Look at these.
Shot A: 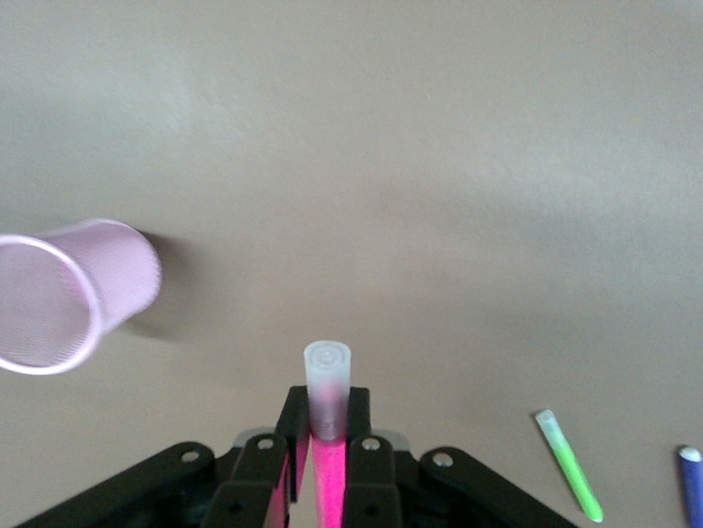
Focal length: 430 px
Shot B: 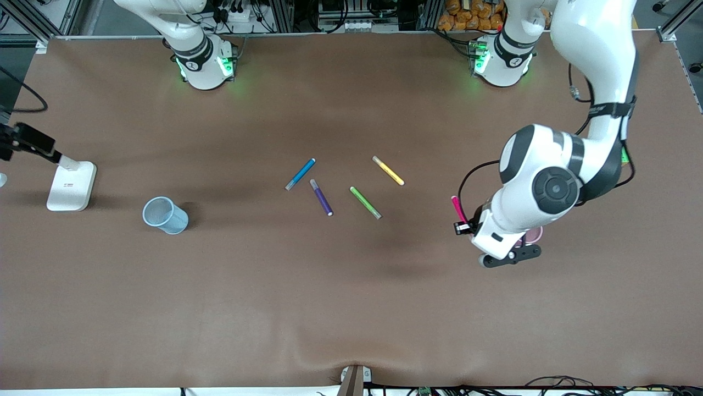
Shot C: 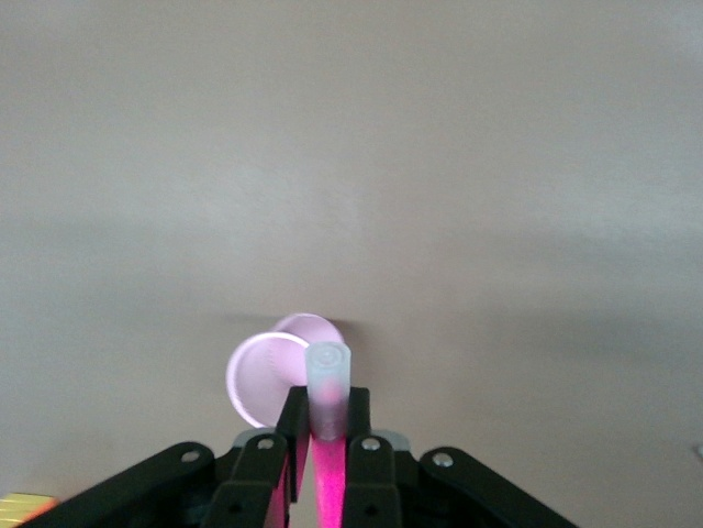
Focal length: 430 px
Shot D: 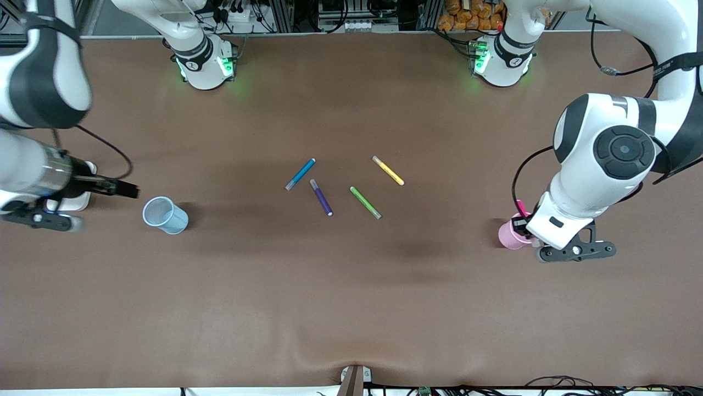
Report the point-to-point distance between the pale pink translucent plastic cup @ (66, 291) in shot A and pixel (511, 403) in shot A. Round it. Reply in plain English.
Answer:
They're about 39 cm apart.
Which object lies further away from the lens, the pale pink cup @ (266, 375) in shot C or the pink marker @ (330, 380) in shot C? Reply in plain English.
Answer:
That's the pale pink cup.
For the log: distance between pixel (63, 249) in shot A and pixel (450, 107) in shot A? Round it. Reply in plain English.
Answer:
I'd say 28 cm.
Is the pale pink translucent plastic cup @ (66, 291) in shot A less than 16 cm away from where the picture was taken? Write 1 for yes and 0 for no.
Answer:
0
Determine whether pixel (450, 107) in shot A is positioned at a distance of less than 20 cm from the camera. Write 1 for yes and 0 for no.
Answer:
0
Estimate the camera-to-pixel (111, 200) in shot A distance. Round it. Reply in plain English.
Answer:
Looks like 34 cm.
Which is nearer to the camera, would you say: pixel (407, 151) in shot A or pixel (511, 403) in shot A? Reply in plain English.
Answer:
Pixel (407, 151) in shot A sits closer.
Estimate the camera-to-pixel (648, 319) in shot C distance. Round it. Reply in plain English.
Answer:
I'd say 40 cm.
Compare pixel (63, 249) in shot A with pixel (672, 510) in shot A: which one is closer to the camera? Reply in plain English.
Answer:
Pixel (63, 249) in shot A is nearer the lens.
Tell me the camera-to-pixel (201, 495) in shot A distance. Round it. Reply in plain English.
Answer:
I'd say 11 cm.
